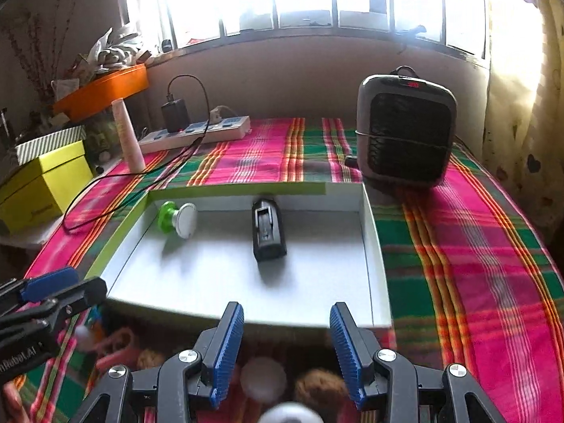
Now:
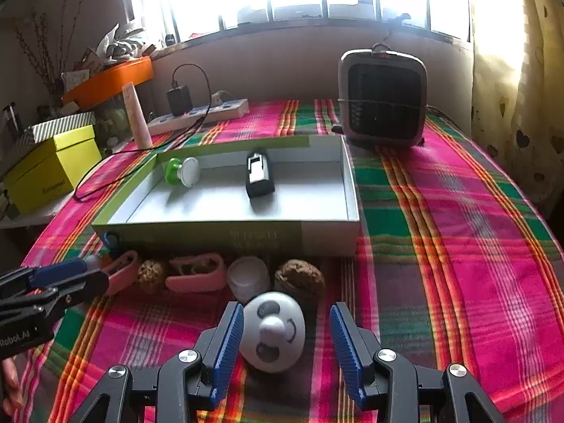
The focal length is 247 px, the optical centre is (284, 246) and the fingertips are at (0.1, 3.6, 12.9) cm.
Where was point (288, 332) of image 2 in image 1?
out of view
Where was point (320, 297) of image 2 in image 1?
[342, 404]
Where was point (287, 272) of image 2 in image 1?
[310, 388]
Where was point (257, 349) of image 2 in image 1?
out of view
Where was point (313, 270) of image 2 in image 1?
[338, 383]
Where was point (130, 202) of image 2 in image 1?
[121, 251]
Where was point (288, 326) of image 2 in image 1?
out of view
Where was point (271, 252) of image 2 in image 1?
[287, 344]
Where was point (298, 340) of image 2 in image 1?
out of view
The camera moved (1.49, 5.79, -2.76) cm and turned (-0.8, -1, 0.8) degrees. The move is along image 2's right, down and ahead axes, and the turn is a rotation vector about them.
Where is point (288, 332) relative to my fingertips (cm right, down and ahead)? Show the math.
In image 1: out of view, so can't triangulate
Depth ≈ 12.0 cm
Right of the camera ≈ 0.2 cm
Down from the camera ≈ 4.4 cm
From the fingertips = (right, down, depth) - fingertips = (0.2, 4.4, 12.0) - (0.1, 3.6, 12.9) = (0.1, 0.8, -0.9) cm
Between the fingers? yes
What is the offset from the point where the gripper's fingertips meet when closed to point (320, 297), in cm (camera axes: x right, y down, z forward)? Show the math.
In image 1: (342, 404)
Lens distortion: too large to triangulate
Depth ≈ 14.3 cm
Right of the camera = (x - centre x) × depth / focal length = (320 - 284) × 14.3 / 247 = 2.1 cm
Down from the camera = (y - centre y) × depth / focal length = (297 - 246) × 14.3 / 247 = 3.0 cm
From the fingertips = (right, down, depth) - fingertips = (2.1, 3.0, 14.3) - (0.1, 3.6, 12.9) = (2.0, -0.6, 1.4) cm
Between the fingers? maybe
